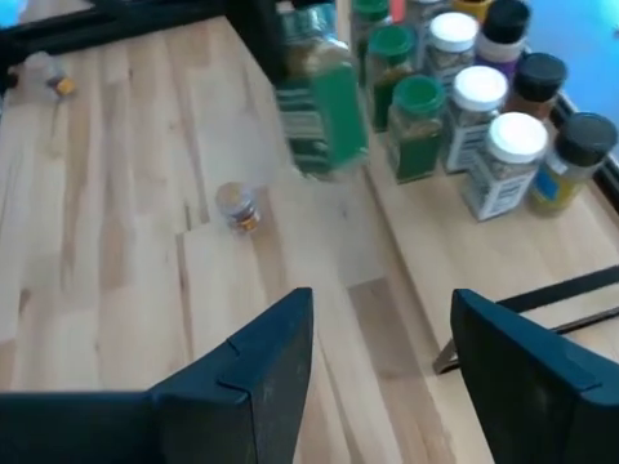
To fit around the white-capped jar seen at (506, 166), the fingers should spread 4.9 cm.
From the image, the width of the green-capped spice jar seen at (417, 124) is estimated at 5.1 cm.
To fit around the green cap seen at (419, 97), the fingers should spread 4.4 cm.
The maximum extent of the white-capped jar seen at (506, 166) is roughly 10.7 cm.
From the viewpoint of this photo, the green-capped spice jar seen at (417, 124) is 37.2 cm away.
